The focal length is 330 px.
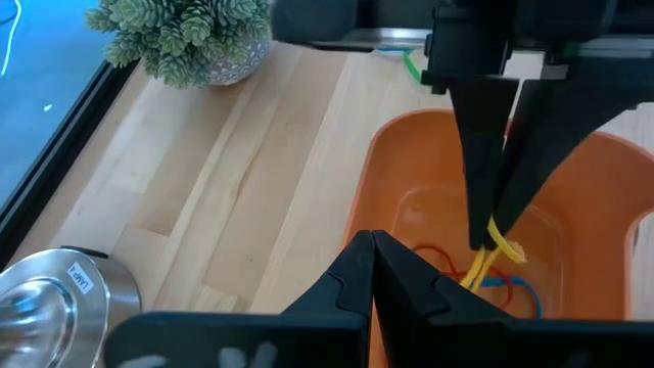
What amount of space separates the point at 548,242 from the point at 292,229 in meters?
0.182

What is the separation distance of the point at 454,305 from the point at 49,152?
0.403m

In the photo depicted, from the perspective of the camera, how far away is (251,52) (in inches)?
11.67

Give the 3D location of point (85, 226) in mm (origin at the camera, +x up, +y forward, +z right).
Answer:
(-35, 296, -221)

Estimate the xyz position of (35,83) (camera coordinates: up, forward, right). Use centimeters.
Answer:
(54.7, 172.0, -154.7)

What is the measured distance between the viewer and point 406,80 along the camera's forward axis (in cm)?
30.1

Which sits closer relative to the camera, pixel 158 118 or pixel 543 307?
pixel 543 307

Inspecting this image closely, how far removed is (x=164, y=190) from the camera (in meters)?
0.298

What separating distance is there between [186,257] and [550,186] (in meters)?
0.272

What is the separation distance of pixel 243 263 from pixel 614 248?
23.8cm

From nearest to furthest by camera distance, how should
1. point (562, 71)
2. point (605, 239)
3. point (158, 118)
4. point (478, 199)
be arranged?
point (562, 71), point (478, 199), point (605, 239), point (158, 118)

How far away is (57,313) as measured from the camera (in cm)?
22.4

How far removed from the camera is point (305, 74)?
32.5 centimetres

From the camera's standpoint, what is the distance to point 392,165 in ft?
0.714

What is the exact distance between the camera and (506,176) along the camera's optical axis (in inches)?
5.04

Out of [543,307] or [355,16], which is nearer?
[355,16]

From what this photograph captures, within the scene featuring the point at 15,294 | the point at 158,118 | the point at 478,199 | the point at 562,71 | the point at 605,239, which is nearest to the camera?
the point at 562,71

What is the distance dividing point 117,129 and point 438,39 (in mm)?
345

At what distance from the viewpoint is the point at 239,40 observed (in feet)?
0.857

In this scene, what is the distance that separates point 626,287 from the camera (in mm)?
169

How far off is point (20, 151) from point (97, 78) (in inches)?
66.54

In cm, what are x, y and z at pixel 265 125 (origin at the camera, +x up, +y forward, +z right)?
(5.8, 30.8, -6.0)

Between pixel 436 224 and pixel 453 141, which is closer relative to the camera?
pixel 453 141
